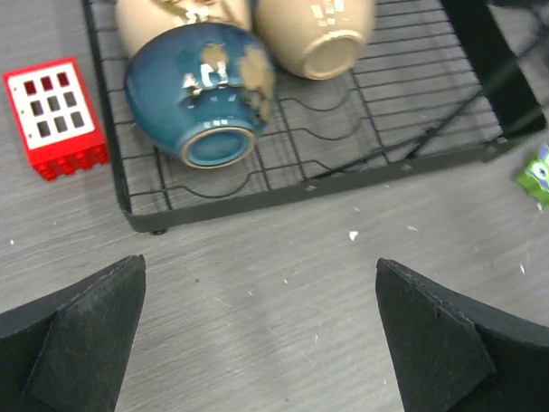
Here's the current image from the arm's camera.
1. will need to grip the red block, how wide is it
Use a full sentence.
The span of the red block from edge to edge is 0.063 m.
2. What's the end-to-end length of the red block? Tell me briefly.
Physically, the red block is about 0.101 m in length.
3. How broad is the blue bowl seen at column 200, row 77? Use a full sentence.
From the image, the width of the blue bowl seen at column 200, row 77 is estimated at 0.111 m.
